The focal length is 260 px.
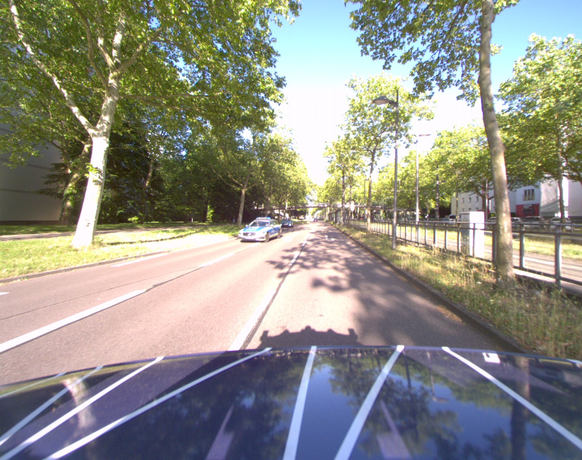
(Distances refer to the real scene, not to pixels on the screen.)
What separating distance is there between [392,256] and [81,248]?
11.9 metres

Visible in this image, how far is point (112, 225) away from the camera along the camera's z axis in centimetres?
2458

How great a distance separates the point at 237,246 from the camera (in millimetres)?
15595

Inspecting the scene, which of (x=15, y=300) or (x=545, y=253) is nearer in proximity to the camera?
(x=15, y=300)

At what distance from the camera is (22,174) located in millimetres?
27629

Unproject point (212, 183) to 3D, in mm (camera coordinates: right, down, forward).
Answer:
(-11130, -6809, 38381)

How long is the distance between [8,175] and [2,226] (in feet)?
26.0

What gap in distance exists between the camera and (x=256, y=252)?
42.8ft

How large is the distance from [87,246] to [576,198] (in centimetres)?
5627

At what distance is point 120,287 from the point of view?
23.4 ft

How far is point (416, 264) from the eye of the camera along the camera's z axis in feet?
21.7

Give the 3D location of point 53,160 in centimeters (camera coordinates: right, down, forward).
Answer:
(-2599, -781, 3074)

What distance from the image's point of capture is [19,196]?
2742 cm

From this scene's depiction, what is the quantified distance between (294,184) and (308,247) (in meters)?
30.7

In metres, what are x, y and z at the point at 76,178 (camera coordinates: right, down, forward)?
(-16.60, -4.12, 21.64)

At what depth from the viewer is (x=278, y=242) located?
1735cm

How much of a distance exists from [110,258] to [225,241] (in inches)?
348

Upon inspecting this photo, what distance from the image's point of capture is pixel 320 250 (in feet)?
41.7

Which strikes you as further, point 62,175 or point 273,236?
point 62,175

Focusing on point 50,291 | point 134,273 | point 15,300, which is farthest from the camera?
point 134,273

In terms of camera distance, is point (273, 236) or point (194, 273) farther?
point (273, 236)

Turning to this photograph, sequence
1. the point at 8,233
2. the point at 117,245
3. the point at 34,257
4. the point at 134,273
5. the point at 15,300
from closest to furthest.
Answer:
1. the point at 15,300
2. the point at 134,273
3. the point at 34,257
4. the point at 117,245
5. the point at 8,233

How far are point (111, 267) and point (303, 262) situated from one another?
6.99 metres
